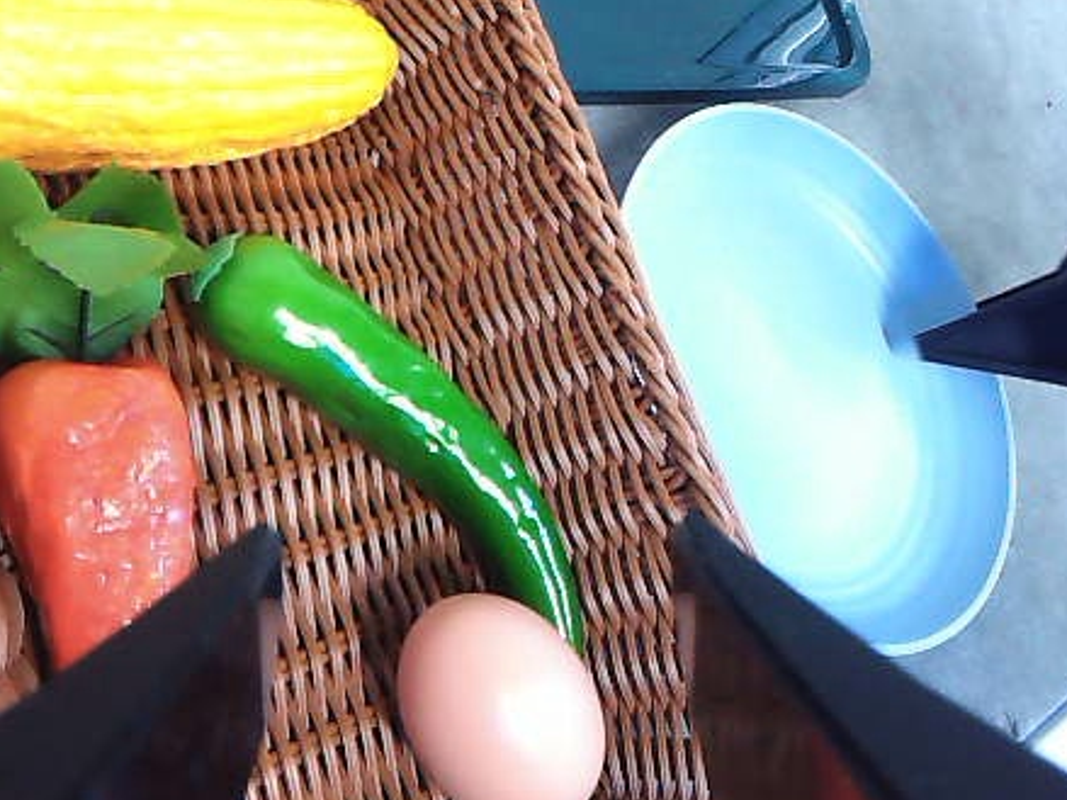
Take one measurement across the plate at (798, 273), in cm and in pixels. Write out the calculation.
True span ≈ 20.6 cm
Edges: (732, 106), (952, 633)
Apparent span = √((952 − 732)² + (633 − 106)²) = 571 px
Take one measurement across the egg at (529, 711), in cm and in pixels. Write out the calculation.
True span ≈ 4.6 cm
Edges: (402, 711), (599, 711)
Apparent span = 599 − 402 = 197 px
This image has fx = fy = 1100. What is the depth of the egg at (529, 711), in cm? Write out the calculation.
Depth = focal length × true span / apparent span = 1100 × 4.6 / 197 = 25.7 cm
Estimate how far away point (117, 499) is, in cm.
22.5
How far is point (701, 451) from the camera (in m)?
0.30
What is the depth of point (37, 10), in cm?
23.5
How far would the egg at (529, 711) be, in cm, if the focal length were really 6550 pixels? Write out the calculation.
Depth = focal length × true span / apparent span = 6550 × 4.6 / 197 = 152.9 cm
